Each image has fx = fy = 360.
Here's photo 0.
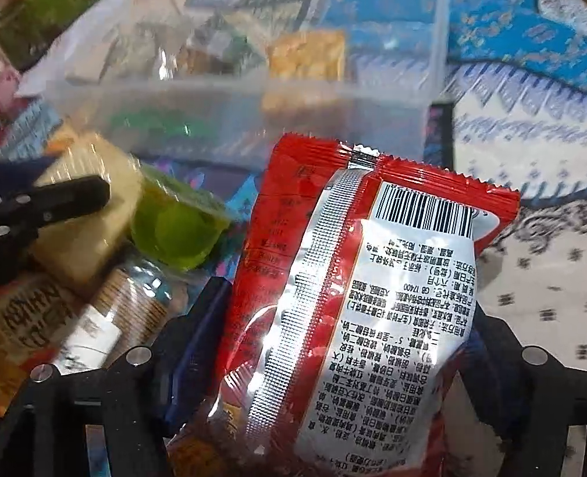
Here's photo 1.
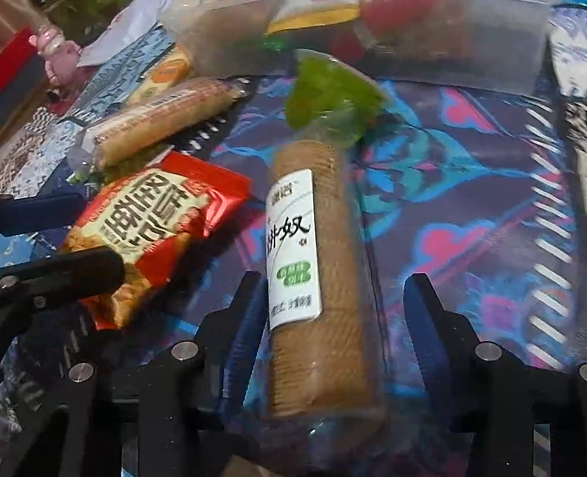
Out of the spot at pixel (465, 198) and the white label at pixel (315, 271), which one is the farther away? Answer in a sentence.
Between the spot at pixel (465, 198) and the white label at pixel (315, 271), the object deeper in the scene is the spot at pixel (465, 198).
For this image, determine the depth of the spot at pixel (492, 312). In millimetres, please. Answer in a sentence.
The camera is separated from the spot at pixel (492, 312) by 112 millimeters.
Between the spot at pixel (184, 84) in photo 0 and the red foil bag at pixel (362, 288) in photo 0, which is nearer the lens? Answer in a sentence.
Comparing the red foil bag at pixel (362, 288) in photo 0 with the spot at pixel (184, 84) in photo 0, the nearer to the camera is the red foil bag at pixel (362, 288) in photo 0.
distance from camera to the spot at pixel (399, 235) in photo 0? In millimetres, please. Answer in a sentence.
The spot at pixel (399, 235) in photo 0 appears at a camera distance of 95 millimeters.
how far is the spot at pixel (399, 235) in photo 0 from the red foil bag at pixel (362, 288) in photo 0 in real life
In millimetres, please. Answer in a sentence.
Going straight from the red foil bag at pixel (362, 288) in photo 0 to the spot at pixel (399, 235) in photo 0 covers 18 millimeters.
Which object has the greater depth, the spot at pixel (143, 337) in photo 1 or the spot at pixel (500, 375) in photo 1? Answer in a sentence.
In terms of distance to the camera, between the spot at pixel (143, 337) in photo 1 and the spot at pixel (500, 375) in photo 1 the larger belongs to the spot at pixel (143, 337) in photo 1.
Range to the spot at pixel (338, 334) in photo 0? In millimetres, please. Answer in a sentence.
The picture puts the spot at pixel (338, 334) in photo 0 at a depth of 88 millimeters.
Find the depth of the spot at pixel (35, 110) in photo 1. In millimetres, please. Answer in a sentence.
The camera sees the spot at pixel (35, 110) in photo 1 at a depth of 794 millimeters.
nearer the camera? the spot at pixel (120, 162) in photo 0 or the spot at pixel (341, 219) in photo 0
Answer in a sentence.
Checking the spot at pixel (120, 162) in photo 0 against the spot at pixel (341, 219) in photo 0, the one with less depth is the spot at pixel (341, 219) in photo 0.
